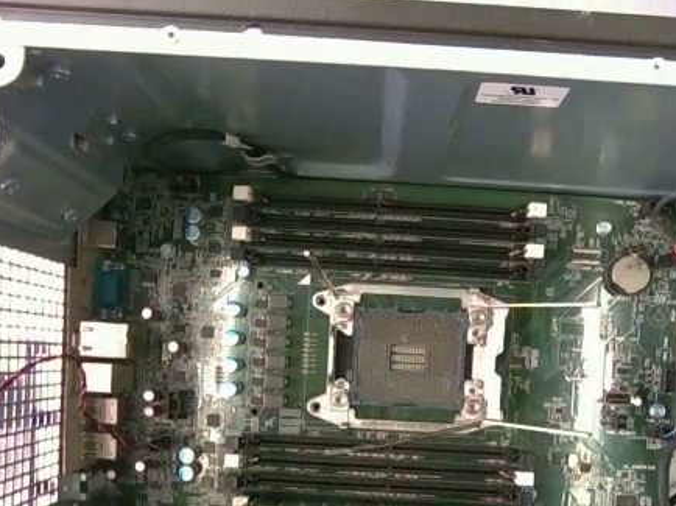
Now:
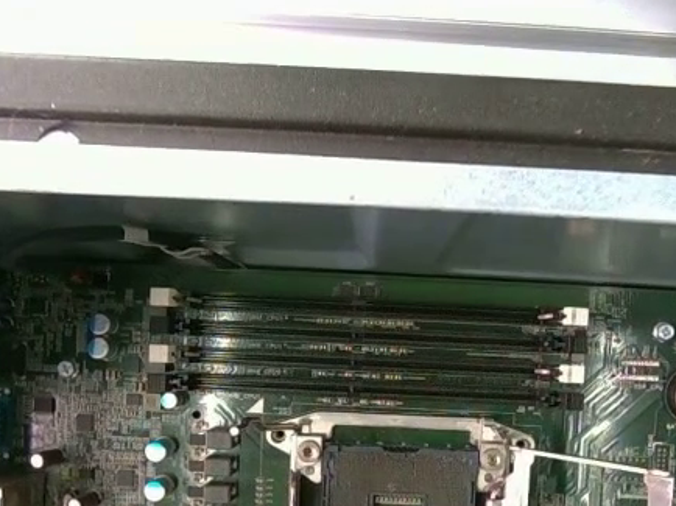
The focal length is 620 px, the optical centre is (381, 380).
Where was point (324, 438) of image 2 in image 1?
[355, 302]
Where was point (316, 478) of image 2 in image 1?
[349, 332]
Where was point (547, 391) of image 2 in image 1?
[518, 268]
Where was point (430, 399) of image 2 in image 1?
[433, 274]
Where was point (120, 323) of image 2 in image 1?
[206, 217]
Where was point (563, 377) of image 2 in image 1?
[528, 254]
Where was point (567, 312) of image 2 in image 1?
[531, 206]
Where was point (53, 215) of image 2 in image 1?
[190, 114]
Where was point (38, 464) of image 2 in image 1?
[147, 316]
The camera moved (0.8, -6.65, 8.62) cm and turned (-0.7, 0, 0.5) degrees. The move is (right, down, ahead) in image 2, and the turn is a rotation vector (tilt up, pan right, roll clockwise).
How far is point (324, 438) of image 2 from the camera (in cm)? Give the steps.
Match in image 1: (355, 302)
Lens distortion: small
Without the rotation = (355, 302) rotated by (0.7, 0, -0.5) degrees = (354, 295)
Parallax in y = 295 - 438 = -143 px
Pixels from centre = 295 - 380 = -85 px
Depth = (focal length * move down - pixels from centre * move ahead) / parallax = (620 * (-6.65) - (-85) * 8.62) / (-143) = (-4123 - (-732.7)) / (-143) = -3390.3 / (-143) = 23.7 cm
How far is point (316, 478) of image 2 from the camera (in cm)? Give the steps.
Match in image 1: (349, 332)
Lens distortion: small
Without the rotation = (349, 332) rotated by (0.7, 0, -0.5) degrees = (349, 325)
Parallax in y = 325 - 478 = -153 px
Pixels from centre = 325 - 380 = -55 px
Depth = (focal length * move down - pixels from centre * move ahead) / parallax = (620 * (-6.65) - (-55) * 8.62) / (-153) = (-4123 - (-474.1)) / (-153) = -3648.9 / (-153) = 23.8 cm
